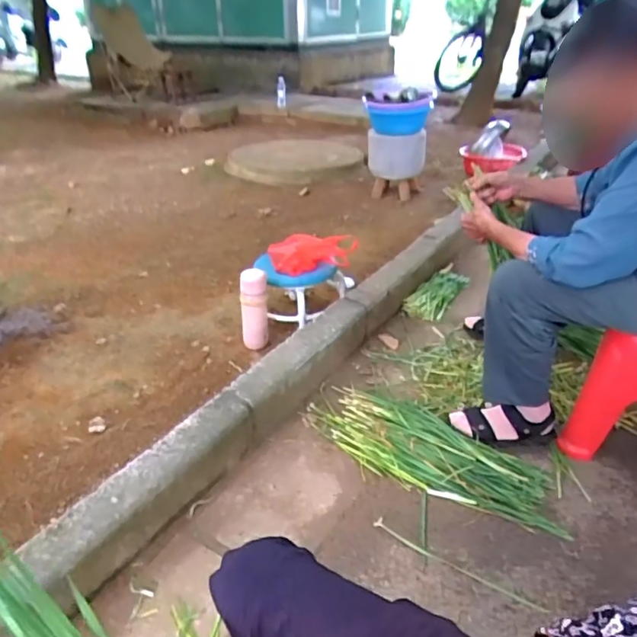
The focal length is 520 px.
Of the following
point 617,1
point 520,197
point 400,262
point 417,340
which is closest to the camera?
point 617,1

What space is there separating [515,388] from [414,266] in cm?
83.2

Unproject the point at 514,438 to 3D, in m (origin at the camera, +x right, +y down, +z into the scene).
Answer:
(0.445, 0.272, 1.181)

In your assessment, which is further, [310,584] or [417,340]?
[417,340]

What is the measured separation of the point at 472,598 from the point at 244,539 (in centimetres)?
42.3

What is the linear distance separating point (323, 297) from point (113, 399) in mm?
911

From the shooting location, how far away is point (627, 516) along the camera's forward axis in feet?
3.405

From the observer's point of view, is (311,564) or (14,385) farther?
(14,385)

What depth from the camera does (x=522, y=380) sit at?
109.5 cm

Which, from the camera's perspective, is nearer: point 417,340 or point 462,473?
point 462,473

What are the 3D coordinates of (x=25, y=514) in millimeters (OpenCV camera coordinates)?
(-557, 373, 990)

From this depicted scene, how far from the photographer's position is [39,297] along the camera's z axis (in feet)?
6.351

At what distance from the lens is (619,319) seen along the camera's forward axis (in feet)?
3.207

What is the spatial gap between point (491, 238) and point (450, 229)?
1021 mm

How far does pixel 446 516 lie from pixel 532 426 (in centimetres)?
31.0

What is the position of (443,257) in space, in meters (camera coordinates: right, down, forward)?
(0.488, -0.239, 2.027)

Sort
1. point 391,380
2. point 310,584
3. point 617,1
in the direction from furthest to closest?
point 391,380, point 617,1, point 310,584

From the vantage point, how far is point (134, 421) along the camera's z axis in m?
1.235

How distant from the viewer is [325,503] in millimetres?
1076

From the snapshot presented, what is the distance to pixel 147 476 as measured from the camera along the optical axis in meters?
0.969

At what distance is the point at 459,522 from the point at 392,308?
33.26 inches

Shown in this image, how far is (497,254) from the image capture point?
120.5cm

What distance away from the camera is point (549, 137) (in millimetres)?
1144
